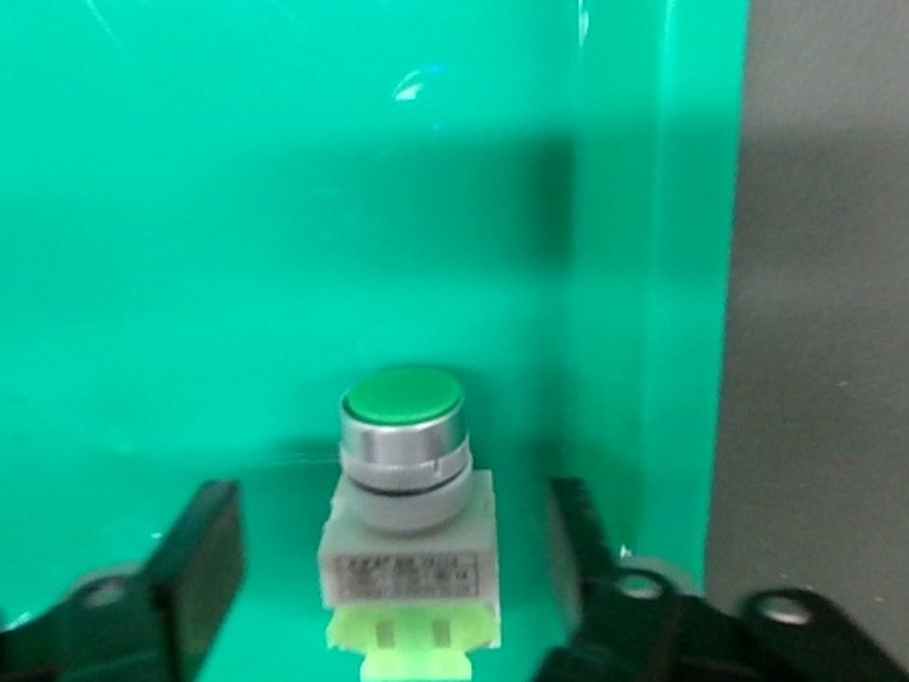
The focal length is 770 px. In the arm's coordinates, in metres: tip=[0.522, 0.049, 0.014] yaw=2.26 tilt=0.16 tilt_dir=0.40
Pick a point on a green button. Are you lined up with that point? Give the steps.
Green button: at (400, 396)
Where the gripper would land: (395, 548)
Gap right in the picture ≈ 0.002 m
Gap up in the picture ≈ 0.032 m
Picture right, in the arm's axes = (cos(yaw), sin(yaw)) = (cos(2.26), sin(2.26)) = (-0.636, 0.772)
Picture up, in the arm's axes = (-sin(yaw), cos(yaw)) = (-0.772, -0.636)
Move = gap right * picture right + gap up * picture up = 0.002 * (-0.636, 0.772) + 0.032 * (-0.772, -0.636) = (-0.026, -0.019) m
Goal = tip + move = (0.522, 0.049) + (-0.026, -0.019) = (0.496, 0.030) m
Distance to move = sqrt((-0.026)^2 + (-0.019)^2) = 0.032 m
Lined up (within 0.02 m)? 0.032 >= 0.02, so no
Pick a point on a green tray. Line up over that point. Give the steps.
Green tray: at (231, 94)
Where the gripper would land: (395, 548)
Gap right in the picture ≈ -0.034 m
Gap up in the picture ≈ 0.095 m
Picture right, in the arm's axes = (cos(yaw), sin(yaw)) = (cos(2.26), sin(2.26)) = (-0.636, 0.772)
Picture up, in the arm's axes = (-sin(yaw), cos(yaw)) = (-0.772, -0.636)
Move = gap right * picture right + gap up * picture up = -0.034 * (-0.636, 0.772) + 0.095 * (-0.772, -0.636) = (-0.052, -0.087) m
Goal = tip + move = (0.522, 0.049) + (-0.052, -0.087) = (0.470, -0.038) m
Distance to move = sqrt((-0.052)^2 + (-0.087)^2) = 0.101 m
Lined up before the move (within 0.02 m)? 0.101 >= 0.02, so no
